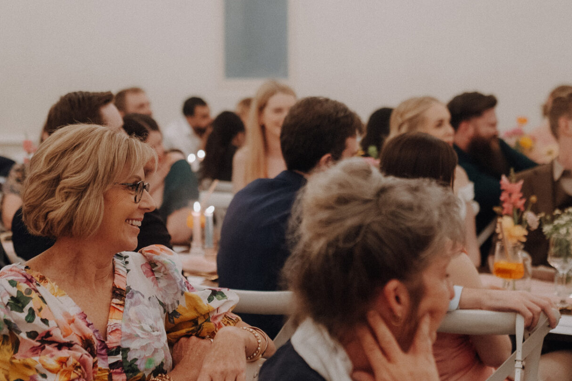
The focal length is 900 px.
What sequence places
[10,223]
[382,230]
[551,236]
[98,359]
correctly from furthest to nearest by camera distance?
[10,223], [551,236], [98,359], [382,230]

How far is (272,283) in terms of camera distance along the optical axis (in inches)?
119

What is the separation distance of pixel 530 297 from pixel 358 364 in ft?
3.95

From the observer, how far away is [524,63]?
719 centimetres

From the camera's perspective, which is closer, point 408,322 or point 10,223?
point 408,322

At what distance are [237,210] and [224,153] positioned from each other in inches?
111

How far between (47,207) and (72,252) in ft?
0.38

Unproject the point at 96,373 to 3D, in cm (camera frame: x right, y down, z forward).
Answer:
(-40, 39, 190)

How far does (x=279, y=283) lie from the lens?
3004mm

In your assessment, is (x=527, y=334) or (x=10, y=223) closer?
(x=527, y=334)

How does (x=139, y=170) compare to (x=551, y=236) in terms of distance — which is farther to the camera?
(x=551, y=236)

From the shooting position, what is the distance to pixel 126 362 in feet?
6.36

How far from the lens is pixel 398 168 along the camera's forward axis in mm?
2901

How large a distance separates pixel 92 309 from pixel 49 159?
357 mm

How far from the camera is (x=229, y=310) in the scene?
2.20 meters

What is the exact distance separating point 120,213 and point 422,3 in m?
5.78

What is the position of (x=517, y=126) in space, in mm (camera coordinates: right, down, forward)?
(1774, -503, 7169)

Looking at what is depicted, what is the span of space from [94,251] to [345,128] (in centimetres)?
141

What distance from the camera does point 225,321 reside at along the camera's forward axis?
2200 mm

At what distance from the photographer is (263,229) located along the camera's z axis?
301 centimetres

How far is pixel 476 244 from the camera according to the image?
4.33m

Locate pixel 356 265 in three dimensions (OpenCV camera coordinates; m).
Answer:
(0.11, 0.12, 1.44)

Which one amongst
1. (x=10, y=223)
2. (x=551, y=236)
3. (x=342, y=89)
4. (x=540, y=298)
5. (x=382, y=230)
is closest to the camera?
(x=382, y=230)
